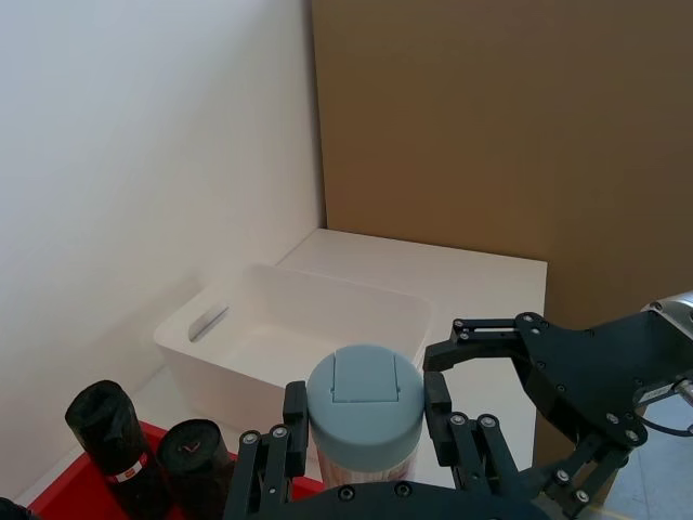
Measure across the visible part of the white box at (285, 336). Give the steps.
Actual size ≈ 28.0 cm
Opposite edges: (178, 385), (388, 290)
Apparent size = √((388 - 178)² + (385 - 290)²) = 230 px
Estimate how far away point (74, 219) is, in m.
0.458
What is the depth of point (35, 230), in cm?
42.3
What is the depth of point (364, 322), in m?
0.591
